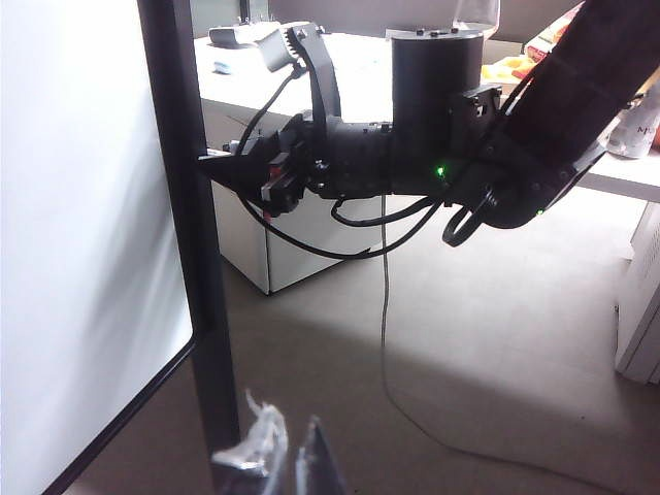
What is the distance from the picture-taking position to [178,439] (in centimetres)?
112.5

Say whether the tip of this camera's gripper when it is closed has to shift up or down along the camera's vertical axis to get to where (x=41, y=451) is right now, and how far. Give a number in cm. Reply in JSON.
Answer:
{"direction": "down", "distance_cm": 10.1}

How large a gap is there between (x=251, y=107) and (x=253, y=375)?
735mm

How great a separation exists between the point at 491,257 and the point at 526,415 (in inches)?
28.56

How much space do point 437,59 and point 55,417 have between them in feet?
1.183

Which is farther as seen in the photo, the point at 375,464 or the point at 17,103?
the point at 375,464

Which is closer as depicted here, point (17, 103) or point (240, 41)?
point (17, 103)

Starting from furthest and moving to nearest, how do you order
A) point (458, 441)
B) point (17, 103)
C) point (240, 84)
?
point (458, 441), point (240, 84), point (17, 103)

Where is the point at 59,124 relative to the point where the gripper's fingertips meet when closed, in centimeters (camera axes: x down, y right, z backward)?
(-11.2, -15.6, -18.3)

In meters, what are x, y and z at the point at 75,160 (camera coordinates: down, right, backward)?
(-0.055, -0.164, -0.294)

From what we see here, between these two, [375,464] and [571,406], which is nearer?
[375,464]

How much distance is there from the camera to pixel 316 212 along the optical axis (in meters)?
1.537

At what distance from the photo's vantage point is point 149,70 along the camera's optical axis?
33.4 centimetres

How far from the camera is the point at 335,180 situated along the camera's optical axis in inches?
14.98

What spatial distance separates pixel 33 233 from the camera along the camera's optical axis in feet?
0.913

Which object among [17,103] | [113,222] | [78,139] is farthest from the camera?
[113,222]

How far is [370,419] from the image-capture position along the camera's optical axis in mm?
1173

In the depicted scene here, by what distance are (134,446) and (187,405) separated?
0.149 m

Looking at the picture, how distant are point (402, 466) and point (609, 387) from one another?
2.084 feet

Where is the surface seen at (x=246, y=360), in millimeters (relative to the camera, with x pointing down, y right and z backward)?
(318, -261, -1331)

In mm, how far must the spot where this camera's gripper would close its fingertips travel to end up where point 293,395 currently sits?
1195

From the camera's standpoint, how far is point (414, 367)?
4.333 ft

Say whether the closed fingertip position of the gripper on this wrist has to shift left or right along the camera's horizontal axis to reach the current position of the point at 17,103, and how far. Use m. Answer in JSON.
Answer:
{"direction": "left", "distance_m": 0.163}

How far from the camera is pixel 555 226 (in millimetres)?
2006

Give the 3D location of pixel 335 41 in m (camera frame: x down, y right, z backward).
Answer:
(-0.508, -0.008, -1.152)

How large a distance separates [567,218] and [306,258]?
4.007 feet

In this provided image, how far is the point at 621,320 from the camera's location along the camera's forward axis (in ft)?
4.708
